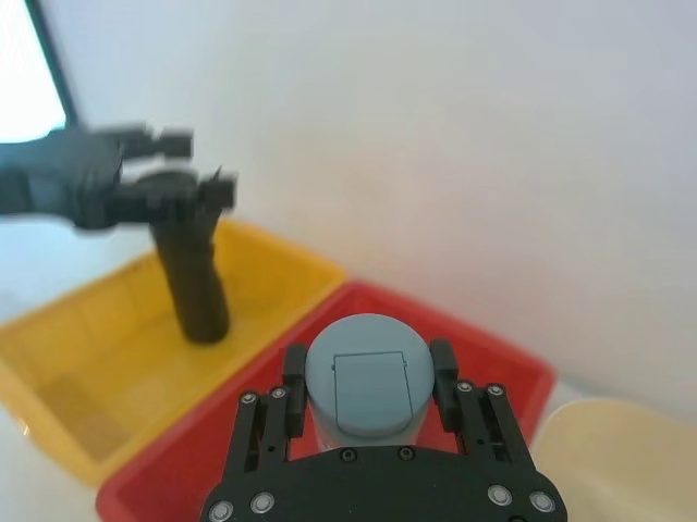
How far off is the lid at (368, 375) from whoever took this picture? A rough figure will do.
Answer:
about 0.15 meters
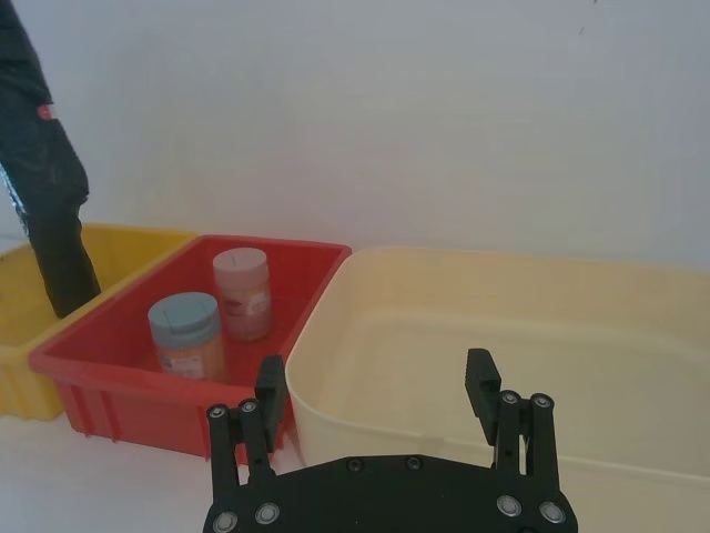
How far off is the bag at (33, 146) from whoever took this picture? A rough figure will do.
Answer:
about 0.37 meters
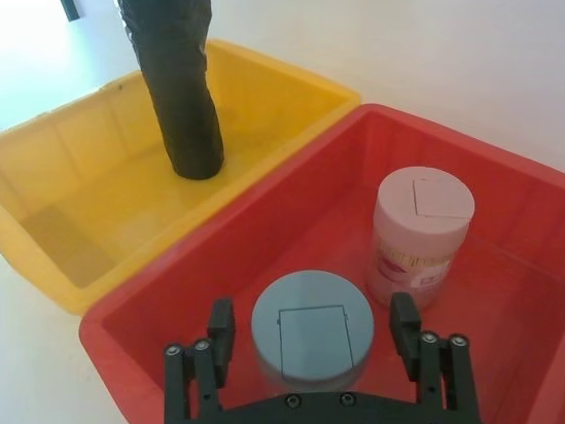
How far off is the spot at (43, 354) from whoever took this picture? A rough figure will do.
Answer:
about 0.25 meters
